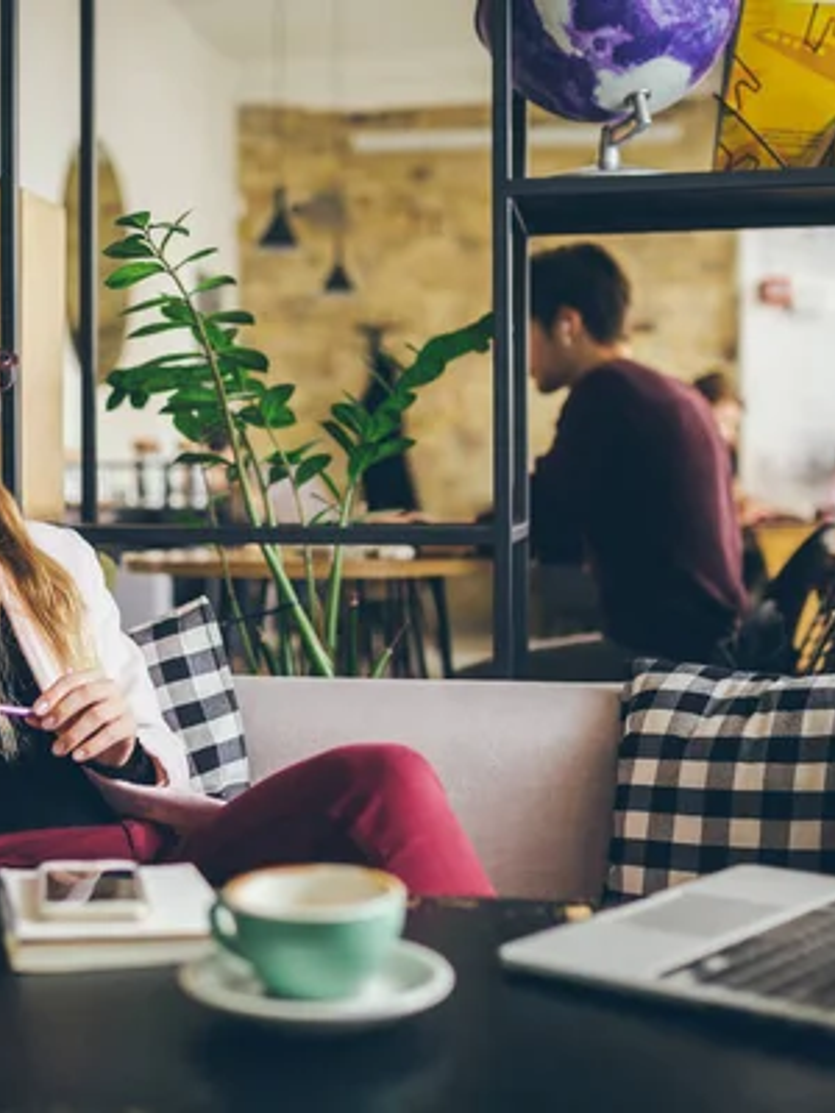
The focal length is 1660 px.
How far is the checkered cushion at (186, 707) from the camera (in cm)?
210.9
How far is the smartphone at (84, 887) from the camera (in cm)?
116.8
